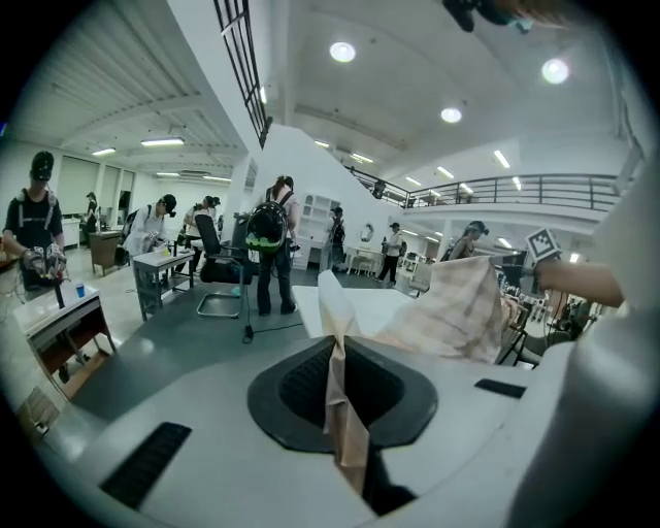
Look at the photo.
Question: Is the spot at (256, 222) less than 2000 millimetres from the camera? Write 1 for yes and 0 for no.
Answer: 1

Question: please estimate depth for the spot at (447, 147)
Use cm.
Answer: 411.3 centimetres.

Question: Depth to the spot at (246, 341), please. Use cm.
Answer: 116.5 centimetres.

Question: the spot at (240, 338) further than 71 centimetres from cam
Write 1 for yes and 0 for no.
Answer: 1

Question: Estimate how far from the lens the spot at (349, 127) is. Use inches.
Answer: 212.2 inches.

